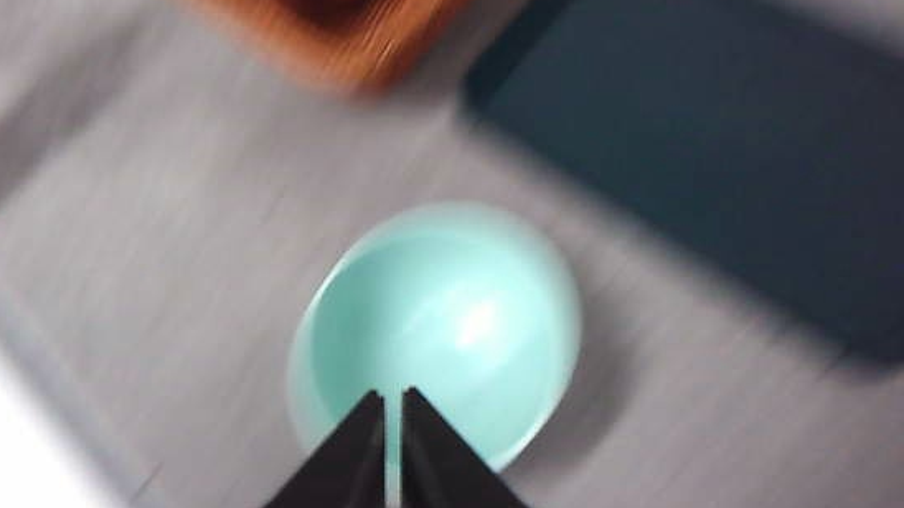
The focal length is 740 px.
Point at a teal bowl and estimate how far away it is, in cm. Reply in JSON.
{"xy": [451, 302], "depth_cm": 37.1}
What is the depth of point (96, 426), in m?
0.41
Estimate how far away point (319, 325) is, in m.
0.34
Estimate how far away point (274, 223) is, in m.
0.44
